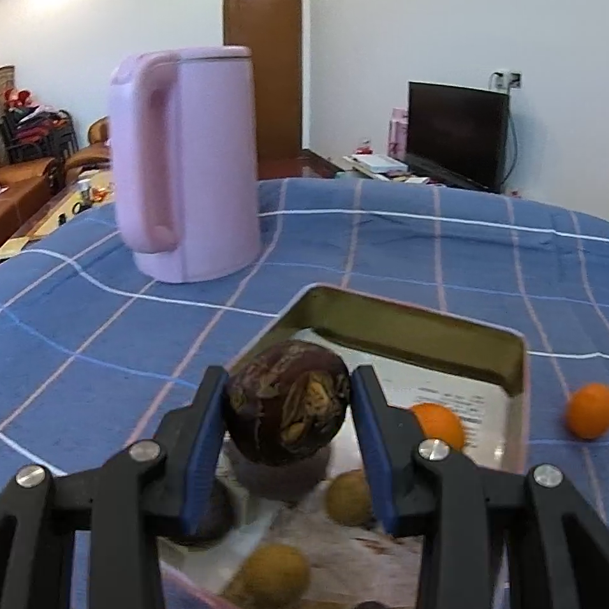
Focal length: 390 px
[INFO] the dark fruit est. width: 0.034 m.
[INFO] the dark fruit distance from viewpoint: 0.100 m.
